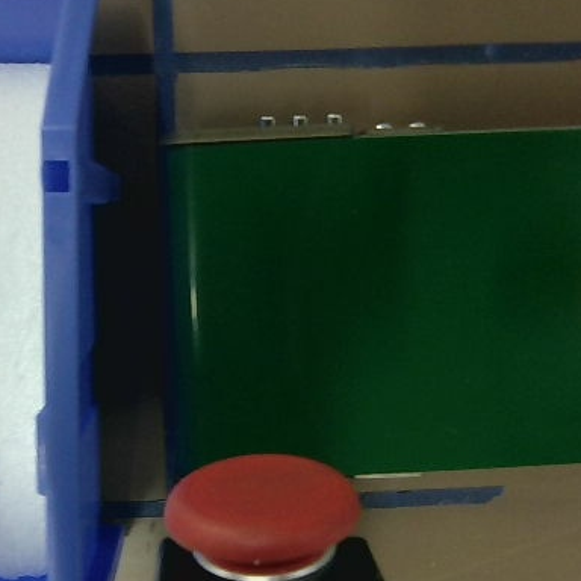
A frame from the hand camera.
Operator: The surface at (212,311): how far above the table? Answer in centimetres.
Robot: It's 7.1 cm up.
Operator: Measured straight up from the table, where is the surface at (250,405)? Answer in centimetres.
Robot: It's 7.3 cm up.
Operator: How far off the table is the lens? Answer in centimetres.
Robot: It's 37.4 cm up.
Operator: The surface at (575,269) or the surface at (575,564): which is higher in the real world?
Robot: The surface at (575,269) is higher.
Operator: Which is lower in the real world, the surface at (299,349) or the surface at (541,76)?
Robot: The surface at (541,76) is lower.
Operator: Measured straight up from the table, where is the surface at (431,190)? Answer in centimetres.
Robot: Its height is 7.1 cm.
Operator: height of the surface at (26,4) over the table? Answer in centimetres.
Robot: Its height is 5.8 cm.
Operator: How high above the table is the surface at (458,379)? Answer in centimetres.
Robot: Its height is 7.2 cm.
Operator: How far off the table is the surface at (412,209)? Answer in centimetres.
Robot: Its height is 7.1 cm.
